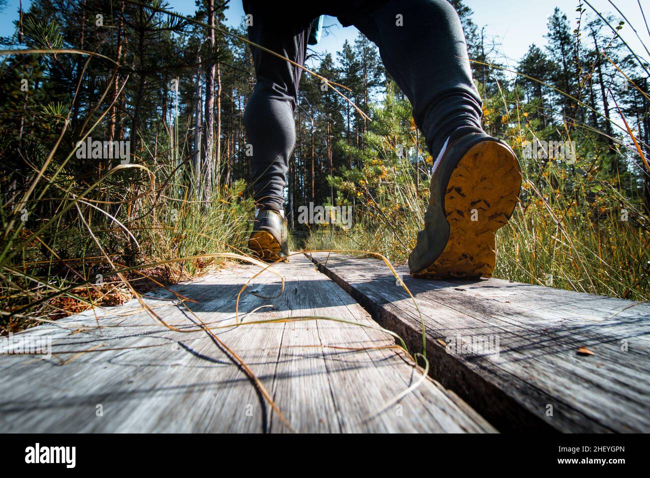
From the viewpoint of this photo, the hiking boot at pixel <467, 208> is 41.4cm away.
The z-distance from the camera to the spot at pixel <469, 224> is 41.9cm.
The spot at pixel <433, 79> lies at a distance from the hiking boot at pixel <467, 208> of about 19.3cm.
